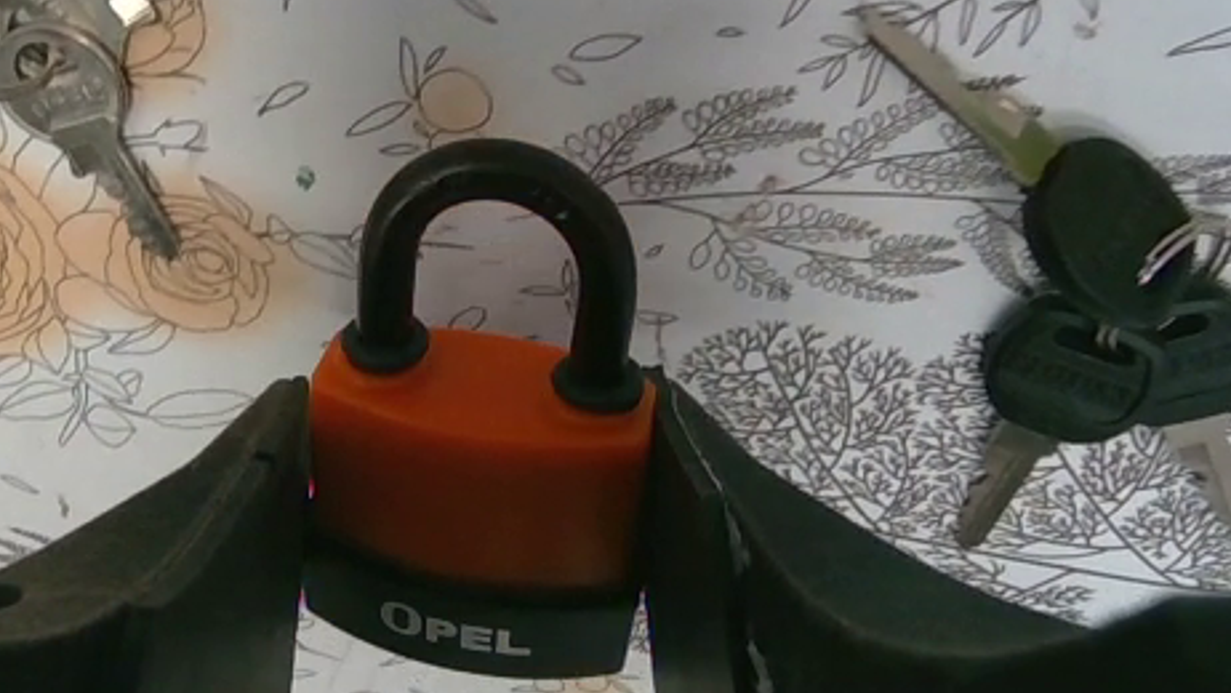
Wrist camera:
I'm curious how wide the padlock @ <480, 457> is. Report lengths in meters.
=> 0.040 m
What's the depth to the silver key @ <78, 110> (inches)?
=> 5.8 in
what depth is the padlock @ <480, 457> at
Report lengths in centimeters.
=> 12.0 cm
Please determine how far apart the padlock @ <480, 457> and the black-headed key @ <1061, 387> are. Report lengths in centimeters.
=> 9.0 cm
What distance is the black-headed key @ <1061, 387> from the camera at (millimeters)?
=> 151 mm
